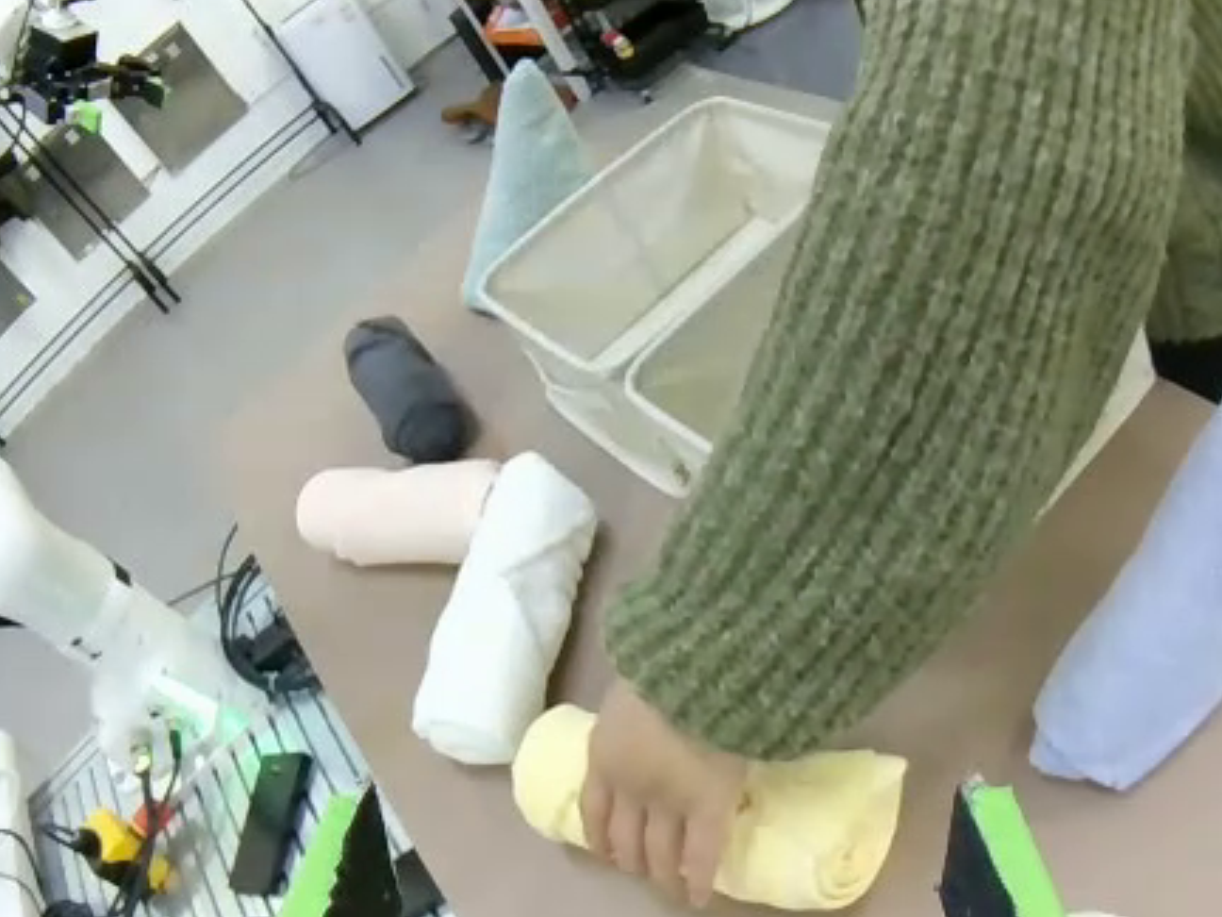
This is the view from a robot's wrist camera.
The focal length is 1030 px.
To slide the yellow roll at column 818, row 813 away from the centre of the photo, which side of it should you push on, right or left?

left

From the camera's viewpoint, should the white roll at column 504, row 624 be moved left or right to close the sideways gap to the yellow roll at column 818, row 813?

right

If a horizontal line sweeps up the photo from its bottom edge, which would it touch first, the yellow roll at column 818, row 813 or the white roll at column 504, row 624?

the yellow roll

